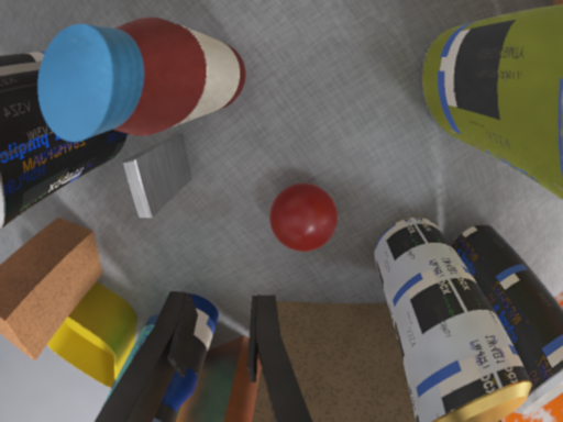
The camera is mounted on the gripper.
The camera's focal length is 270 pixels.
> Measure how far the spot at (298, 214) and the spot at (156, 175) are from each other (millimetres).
77
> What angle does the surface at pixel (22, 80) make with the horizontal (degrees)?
90
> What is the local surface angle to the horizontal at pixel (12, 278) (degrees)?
90
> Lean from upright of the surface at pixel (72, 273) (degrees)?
0
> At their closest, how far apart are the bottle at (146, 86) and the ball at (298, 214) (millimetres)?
57
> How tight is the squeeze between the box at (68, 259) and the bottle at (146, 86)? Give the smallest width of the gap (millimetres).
153
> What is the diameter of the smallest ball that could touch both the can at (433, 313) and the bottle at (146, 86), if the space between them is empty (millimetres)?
128
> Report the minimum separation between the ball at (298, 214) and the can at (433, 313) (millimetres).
38
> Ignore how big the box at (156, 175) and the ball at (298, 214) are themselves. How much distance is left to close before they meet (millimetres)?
56
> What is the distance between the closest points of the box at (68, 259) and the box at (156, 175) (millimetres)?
116
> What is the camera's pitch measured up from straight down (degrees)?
28
